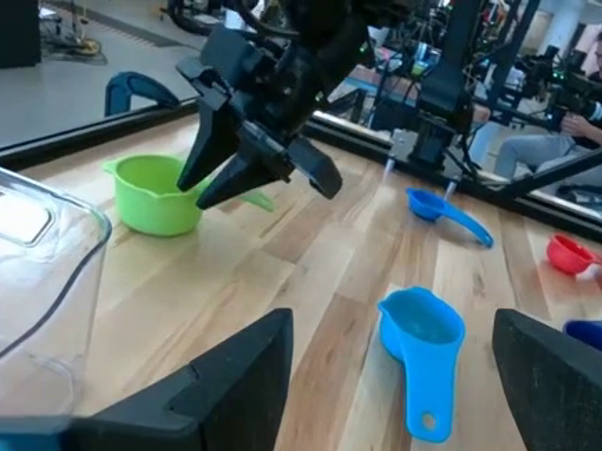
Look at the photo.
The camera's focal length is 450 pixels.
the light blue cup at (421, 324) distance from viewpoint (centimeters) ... 37
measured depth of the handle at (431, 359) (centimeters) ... 31
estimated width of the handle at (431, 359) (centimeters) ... 3
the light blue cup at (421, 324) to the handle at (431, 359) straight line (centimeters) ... 6
